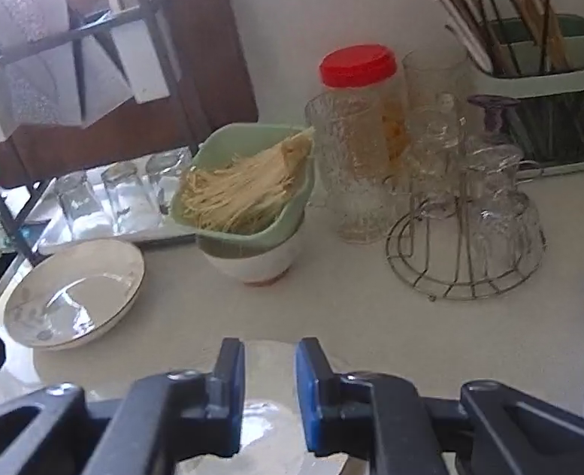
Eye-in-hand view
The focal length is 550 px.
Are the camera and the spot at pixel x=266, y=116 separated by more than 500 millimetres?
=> Yep.
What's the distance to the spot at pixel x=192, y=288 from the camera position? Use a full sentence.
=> The spot at pixel x=192, y=288 sits 611 millimetres from the camera.
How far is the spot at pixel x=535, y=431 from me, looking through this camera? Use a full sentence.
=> The spot at pixel x=535, y=431 is at a depth of 77 millimetres.
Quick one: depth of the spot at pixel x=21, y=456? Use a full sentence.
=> In camera coordinates, the spot at pixel x=21, y=456 has a depth of 63 millimetres.
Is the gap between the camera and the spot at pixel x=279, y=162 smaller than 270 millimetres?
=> Nope.
